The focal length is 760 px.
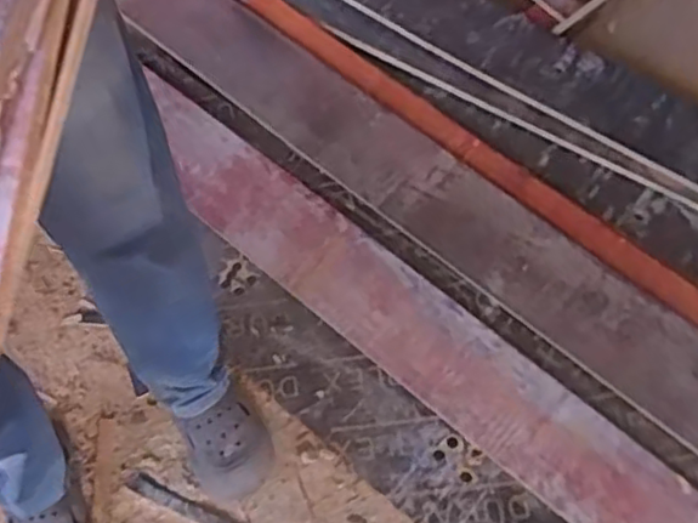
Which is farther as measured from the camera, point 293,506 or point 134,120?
point 293,506

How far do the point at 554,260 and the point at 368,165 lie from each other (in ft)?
1.15

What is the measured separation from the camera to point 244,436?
113.4 centimetres

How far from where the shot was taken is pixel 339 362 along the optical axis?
1238 millimetres

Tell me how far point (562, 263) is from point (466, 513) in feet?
1.40

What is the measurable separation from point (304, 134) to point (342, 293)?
0.31 meters

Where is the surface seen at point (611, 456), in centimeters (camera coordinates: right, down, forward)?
(38.7, 29.2, 115.8)

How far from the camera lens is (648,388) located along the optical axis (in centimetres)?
120.2

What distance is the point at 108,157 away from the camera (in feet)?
2.39

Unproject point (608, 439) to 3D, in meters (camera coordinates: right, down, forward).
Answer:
(0.386, 0.269, 1.169)

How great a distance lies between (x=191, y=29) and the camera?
1.44 m

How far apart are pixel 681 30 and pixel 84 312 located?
4.138 feet

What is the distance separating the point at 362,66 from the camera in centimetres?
144.4

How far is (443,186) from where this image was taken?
133.0 cm

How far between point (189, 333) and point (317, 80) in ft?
2.06

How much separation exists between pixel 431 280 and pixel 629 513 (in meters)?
0.46

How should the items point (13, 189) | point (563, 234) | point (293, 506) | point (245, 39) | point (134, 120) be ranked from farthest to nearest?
point (245, 39)
point (563, 234)
point (293, 506)
point (134, 120)
point (13, 189)

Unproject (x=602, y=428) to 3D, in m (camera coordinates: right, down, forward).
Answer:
(0.379, 0.254, 1.175)

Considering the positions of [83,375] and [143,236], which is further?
[83,375]

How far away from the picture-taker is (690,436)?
116.7 centimetres

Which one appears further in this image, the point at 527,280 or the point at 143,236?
the point at 527,280

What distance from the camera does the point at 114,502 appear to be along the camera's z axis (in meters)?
1.14

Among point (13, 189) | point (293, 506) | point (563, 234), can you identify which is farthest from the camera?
point (563, 234)
